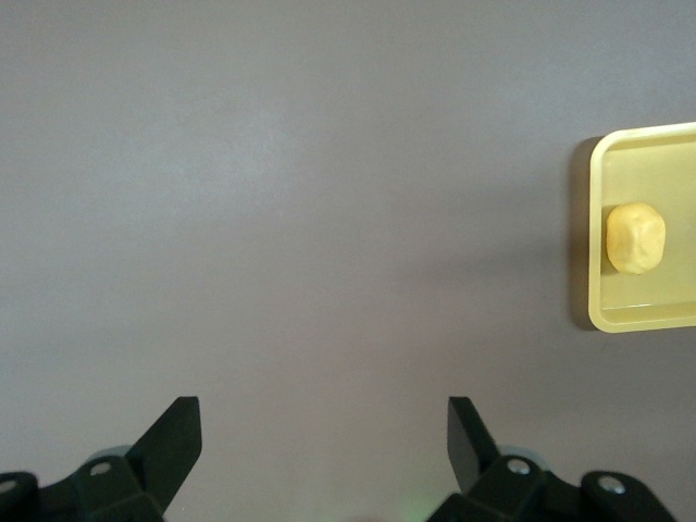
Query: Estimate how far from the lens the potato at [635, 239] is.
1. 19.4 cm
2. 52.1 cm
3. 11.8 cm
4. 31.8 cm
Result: 2. 52.1 cm
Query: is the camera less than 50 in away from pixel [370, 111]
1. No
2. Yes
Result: 2. Yes
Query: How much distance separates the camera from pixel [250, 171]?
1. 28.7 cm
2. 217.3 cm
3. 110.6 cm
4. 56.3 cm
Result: 4. 56.3 cm
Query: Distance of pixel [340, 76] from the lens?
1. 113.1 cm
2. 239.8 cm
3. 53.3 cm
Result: 3. 53.3 cm
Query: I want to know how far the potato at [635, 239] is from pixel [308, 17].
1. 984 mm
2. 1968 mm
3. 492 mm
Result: 3. 492 mm
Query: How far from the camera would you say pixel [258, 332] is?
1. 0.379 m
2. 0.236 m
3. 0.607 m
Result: 3. 0.607 m
